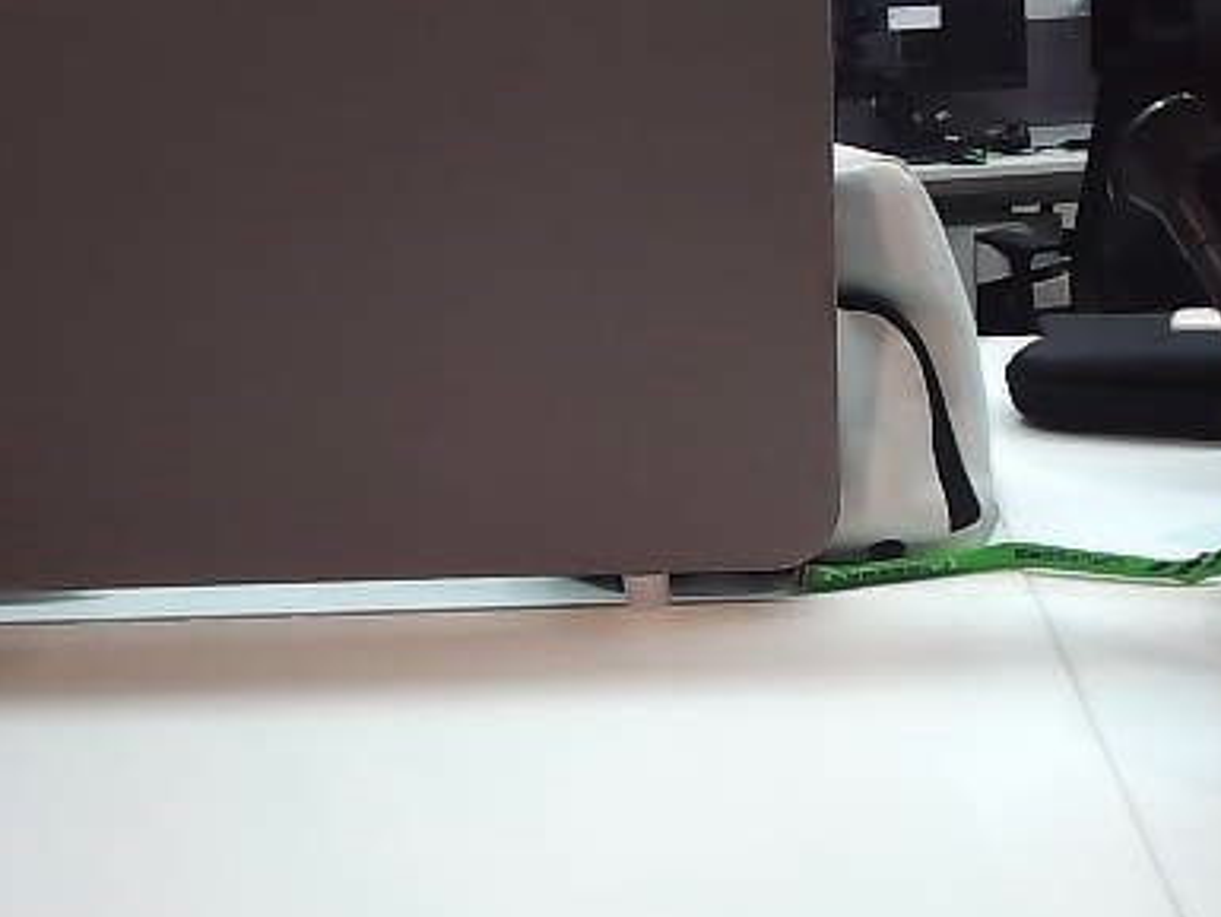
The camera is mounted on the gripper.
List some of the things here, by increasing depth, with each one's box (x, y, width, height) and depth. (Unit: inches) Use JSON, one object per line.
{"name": "white backpack", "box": [821, 146, 178, 412], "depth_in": 30.1}
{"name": "black office chair", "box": [974, 222, 98, 114], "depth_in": 132.4}

